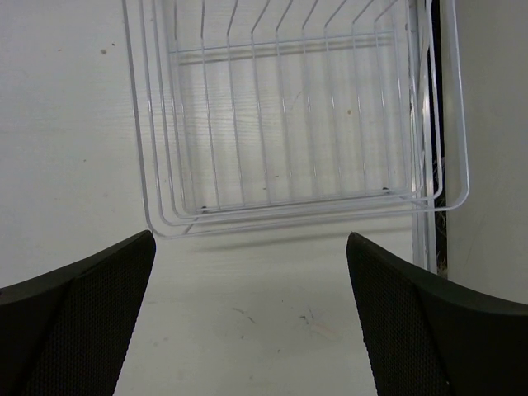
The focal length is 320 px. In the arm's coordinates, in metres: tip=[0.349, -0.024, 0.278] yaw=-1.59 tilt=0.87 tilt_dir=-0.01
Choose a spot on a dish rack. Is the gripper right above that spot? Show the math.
Dish rack: pixel (157, 223)
Spot straight below the gripper: (259, 213)
Gap right in the picture: about -0.133 m
Gap up in the picture: about -0.014 m
Picture right, in the arm's axes = (cos(yaw), sin(yaw)) = (cos(-1.59), sin(-1.59)) = (-0.019, -1.000)
Picture up, in the arm's axes = (-sin(yaw), cos(yaw)) = (1.000, -0.019)
Move = gap right * picture right + gap up * picture up = -0.133 * (-0.019, -1.000) + (-0.014) * (1.000, -0.019) = (-0.011, 0.133) m
Target = tip + move = (0.349, -0.024) + (-0.011, 0.133) = (0.338, 0.109) m
Length of the move = sqrt((-0.011)^2 + 0.133^2) = 0.133 m
Lined up (within 0.02 m)? 0.133 >= 0.02, so no
